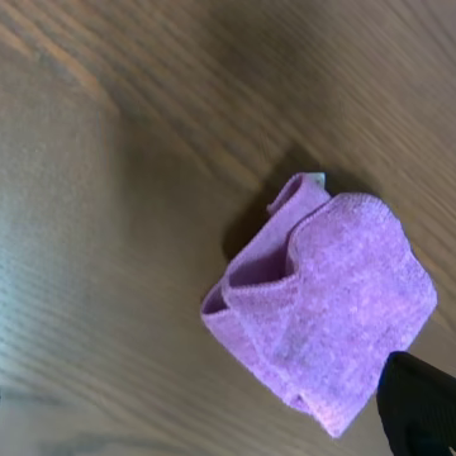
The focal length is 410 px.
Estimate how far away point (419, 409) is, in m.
0.07
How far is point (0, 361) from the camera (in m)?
0.26
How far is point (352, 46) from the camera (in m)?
0.31
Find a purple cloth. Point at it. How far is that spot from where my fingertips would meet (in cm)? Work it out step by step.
Where the fingertips would meet: pixel (176, 374), depth ≈ 9.5 cm
Purple cloth: pixel (319, 303), depth ≈ 28.5 cm
Ahead = object depth - fingertip depth = 28.5 - 9.5 = 19.0 cm
Right of the fingertips ≈ 9.8 cm
Down from the fingertips ≈ 1.8 cm
Distance = √(ahead² + right² + down²) = √(19.0² + 9.8² + 1.8²) = 21.5 cm
